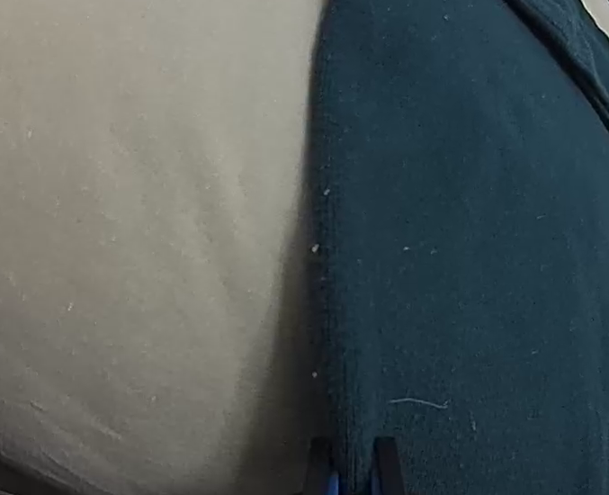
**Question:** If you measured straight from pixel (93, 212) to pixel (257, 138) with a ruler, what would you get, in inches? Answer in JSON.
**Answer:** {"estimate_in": 2.1}

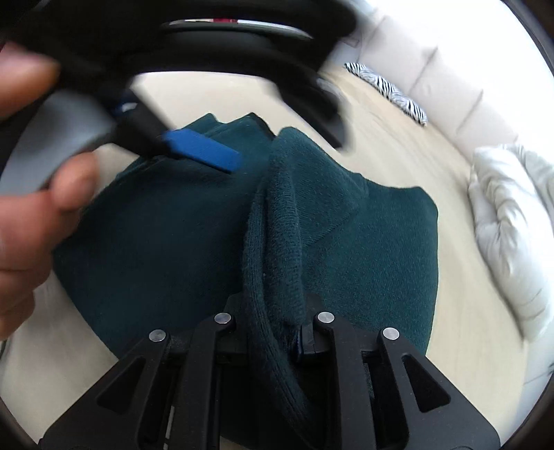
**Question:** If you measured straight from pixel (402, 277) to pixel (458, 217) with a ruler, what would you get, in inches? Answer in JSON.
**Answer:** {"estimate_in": 12.4}

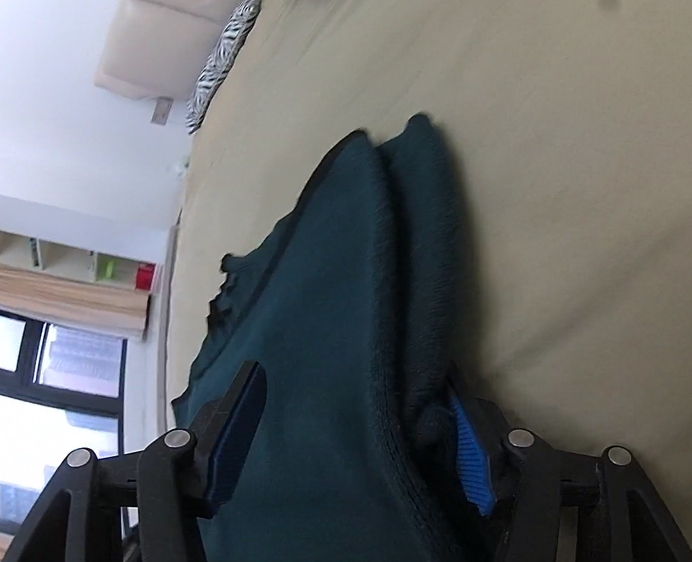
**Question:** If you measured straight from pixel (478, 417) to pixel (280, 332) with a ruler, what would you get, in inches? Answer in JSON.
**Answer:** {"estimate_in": 5.6}

